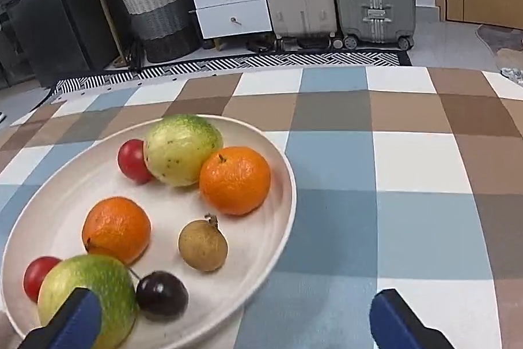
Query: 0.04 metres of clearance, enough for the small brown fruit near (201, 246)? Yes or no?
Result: yes
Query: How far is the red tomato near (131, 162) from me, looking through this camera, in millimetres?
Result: It's 243 millimetres away.
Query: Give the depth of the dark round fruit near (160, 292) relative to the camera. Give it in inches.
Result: That's 6.2 inches.
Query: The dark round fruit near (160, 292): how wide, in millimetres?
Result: Somewhere near 25 millimetres.
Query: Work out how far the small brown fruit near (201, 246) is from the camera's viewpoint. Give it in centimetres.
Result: The camera is 17.3 centimetres from the small brown fruit near (201, 246).
